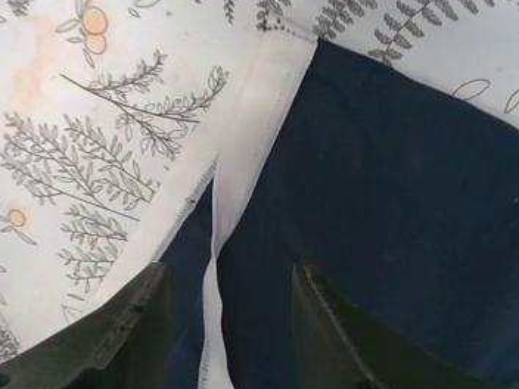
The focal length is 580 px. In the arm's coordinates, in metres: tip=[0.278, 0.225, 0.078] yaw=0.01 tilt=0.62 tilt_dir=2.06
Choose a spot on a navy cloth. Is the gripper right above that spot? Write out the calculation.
Navy cloth: at (438, 217)
Going straight down, the gripper lands at: (280, 211)
Error right in the picture ≈ 0.050 m
Error up in the picture ≈ 0.005 m
Picture right, in the arm's axes = (cos(yaw), sin(yaw)) = (cos(0.01), sin(0.01)) = (1.000, 0.010)
Picture up, in the arm's axes = (-sin(yaw), cos(yaw)) = (-0.010, 1.000)
Move = error right * picture right + error up * picture up = 0.050 * (1.000, 0.010) + 0.005 * (-0.010, 1.000) = (0.050, 0.005) m
New position = tip + move = (0.278, 0.225) + (0.050, 0.005) = (0.328, 0.230) m
Distance to move = sqrt(0.050^2 + 0.005^2) = 0.050 m
Lined up (within 0.02 m)? 0.050 >= 0.02, so no
